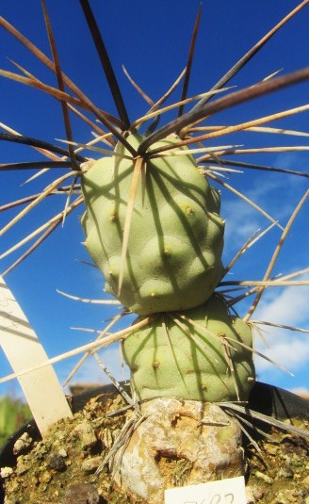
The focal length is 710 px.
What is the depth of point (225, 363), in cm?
18.3
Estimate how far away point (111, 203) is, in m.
0.17
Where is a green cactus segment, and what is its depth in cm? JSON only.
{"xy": [154, 231], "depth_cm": 16.7}
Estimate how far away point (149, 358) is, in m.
0.18
